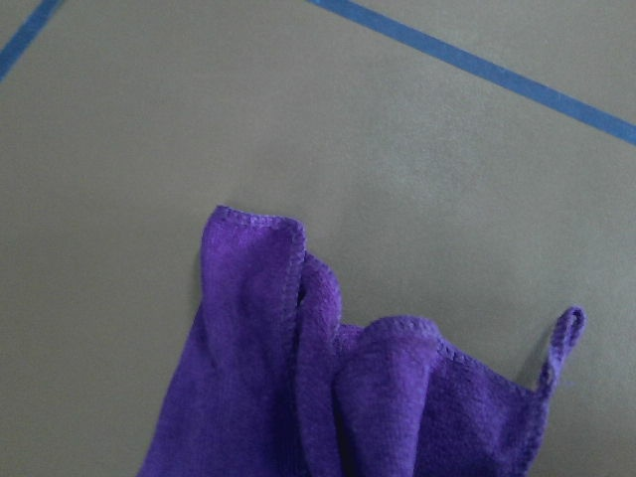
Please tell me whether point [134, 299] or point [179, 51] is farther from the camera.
point [179, 51]
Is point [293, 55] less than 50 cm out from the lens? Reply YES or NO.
YES
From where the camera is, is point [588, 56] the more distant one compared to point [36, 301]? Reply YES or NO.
YES
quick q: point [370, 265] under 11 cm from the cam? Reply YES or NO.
NO
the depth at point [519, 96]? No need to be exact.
22 cm
